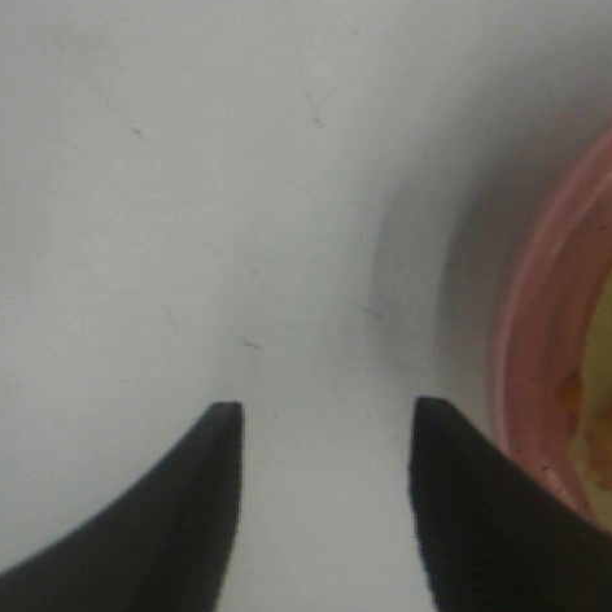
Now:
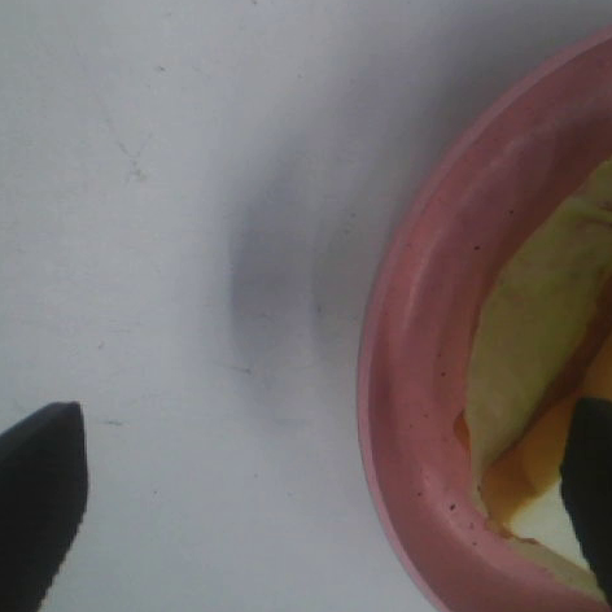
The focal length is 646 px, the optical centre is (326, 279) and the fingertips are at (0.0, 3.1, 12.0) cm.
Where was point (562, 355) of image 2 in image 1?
out of view
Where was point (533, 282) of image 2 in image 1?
out of view
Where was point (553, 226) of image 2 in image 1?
out of view
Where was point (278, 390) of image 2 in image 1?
[401, 337]
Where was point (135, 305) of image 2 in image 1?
[292, 240]
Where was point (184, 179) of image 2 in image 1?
[356, 132]
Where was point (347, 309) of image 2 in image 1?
[476, 270]
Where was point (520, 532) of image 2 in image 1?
out of view
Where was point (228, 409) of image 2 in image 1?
[355, 348]
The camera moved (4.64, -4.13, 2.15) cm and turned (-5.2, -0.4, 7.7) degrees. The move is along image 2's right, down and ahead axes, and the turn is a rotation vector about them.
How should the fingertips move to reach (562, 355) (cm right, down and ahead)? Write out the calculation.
Same point in image 1: out of view, so can't triangulate
Estimated depth ~ 18.7 cm
Right of the camera = (x - centre x) * depth / focal length = (562 - 326) * 18.7 / 646 = 6.8 cm
Down from the camera = (y - centre y) * depth / focal length = (355 - 279) * 18.7 / 646 = 2.2 cm
From the fingertips = (right, down, depth) - fingertips = (6.8, 2.2, 18.7) - (0.0, 3.1, 12.0) = (6.8, -0.9, 6.7) cm
Between the fingers? no
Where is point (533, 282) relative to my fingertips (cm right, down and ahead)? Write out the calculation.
Same point in image 1: out of view, so can't triangulate
Estimated depth ~ 19.3 cm
Right of the camera = (x - centre x) * depth / focal length = (533 - 326) * 19.3 / 646 = 6.2 cm
Down from the camera = (y - centre y) * depth / focal length = (282 - 279) * 19.3 / 646 = 0.1 cm
From the fingertips = (right, down, depth) - fingertips = (6.2, 0.1, 19.3) - (0.0, 3.1, 12.0) = (6.2, -3.0, 7.3) cm
Between the fingers? no
